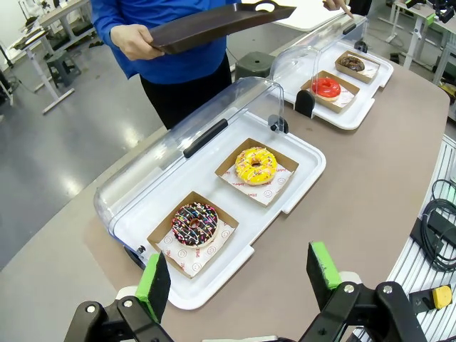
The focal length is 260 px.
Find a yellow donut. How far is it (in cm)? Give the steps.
Location: (255, 164)
Edges: (235, 166), (276, 166)
Apparent size = 276 - 235 = 41 px
True size ≈ 9.2 cm
Distance = focal length · true size / apparent size = 260 · 9.2 / 41 = 58.3 cm
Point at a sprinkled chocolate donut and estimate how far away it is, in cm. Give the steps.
Location: (195, 220)
Edges: (189, 246), (199, 203)
Apparent size = √((199 - 189)² + (246 - 203)²) = 44 px
True size ≈ 8.9 cm
Distance = focal length · true size / apparent size = 260 · 8.9 / 44 = 52.6 cm
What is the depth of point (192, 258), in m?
0.488
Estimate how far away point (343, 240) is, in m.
0.482
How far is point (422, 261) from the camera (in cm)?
54.6
